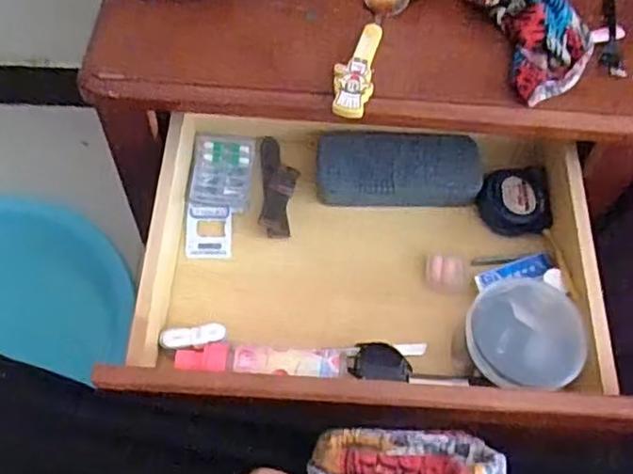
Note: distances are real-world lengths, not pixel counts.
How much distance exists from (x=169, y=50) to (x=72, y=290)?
475 mm

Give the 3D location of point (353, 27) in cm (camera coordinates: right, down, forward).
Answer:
(3.1, -17.4, 53.6)

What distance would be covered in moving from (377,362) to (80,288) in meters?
0.50

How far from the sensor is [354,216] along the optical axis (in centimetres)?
62.2

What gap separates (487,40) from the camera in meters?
0.53

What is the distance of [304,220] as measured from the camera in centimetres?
61.5

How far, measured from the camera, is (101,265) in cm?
88.2

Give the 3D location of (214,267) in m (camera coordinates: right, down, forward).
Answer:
(-0.094, 0.028, 0.592)

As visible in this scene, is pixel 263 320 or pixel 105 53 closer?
pixel 105 53

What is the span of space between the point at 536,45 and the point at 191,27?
0.28m

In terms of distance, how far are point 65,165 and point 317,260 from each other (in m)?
0.90

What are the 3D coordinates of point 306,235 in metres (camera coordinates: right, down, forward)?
(-0.009, -0.001, 0.611)

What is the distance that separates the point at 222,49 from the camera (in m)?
0.52

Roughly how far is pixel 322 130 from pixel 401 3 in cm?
14.2

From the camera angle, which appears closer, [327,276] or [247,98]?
[247,98]

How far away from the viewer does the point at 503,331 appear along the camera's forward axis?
0.56 m

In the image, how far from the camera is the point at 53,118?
127.4 cm

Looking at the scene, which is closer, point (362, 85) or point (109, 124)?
point (362, 85)

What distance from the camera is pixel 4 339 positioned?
0.84 meters

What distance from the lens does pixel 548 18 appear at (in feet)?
1.70
